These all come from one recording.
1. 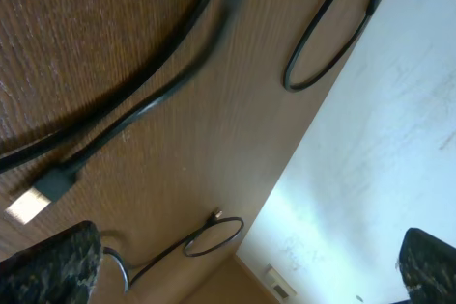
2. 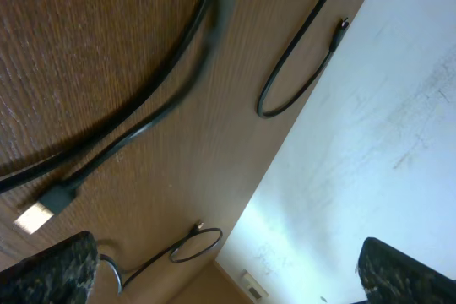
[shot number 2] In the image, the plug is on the left.
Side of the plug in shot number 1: left.
